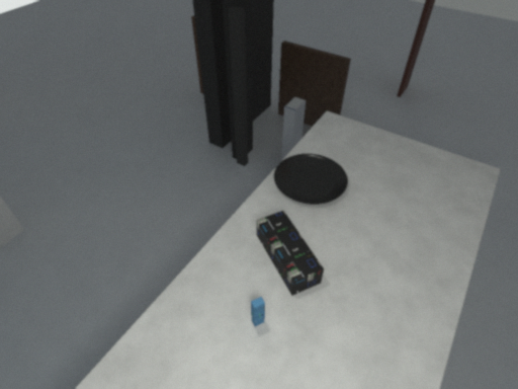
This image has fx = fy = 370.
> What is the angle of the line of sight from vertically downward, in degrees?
44
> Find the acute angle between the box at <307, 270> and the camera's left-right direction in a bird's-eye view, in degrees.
65
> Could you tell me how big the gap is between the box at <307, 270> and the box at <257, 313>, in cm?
8
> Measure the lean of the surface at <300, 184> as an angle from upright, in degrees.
90
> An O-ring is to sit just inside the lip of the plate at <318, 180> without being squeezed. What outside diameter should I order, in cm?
20
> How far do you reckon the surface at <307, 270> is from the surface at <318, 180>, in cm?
34
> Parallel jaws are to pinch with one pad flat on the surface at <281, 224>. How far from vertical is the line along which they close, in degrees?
0
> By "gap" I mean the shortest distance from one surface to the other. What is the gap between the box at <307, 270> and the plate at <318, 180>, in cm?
7
